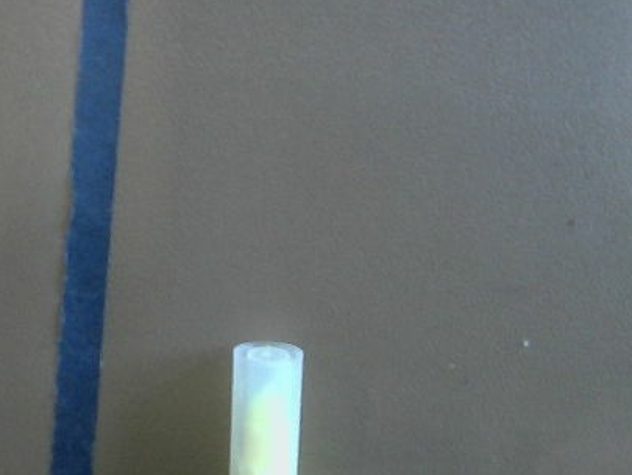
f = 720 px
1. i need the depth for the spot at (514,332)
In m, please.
roughly 0.175 meters
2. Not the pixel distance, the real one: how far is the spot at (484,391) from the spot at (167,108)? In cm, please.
roughly 10.0 centimeters
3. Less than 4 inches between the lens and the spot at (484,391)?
no
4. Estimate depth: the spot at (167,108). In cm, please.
roughly 15.8 centimeters
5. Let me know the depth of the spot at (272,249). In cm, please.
roughly 16.6 centimeters
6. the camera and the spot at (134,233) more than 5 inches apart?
yes
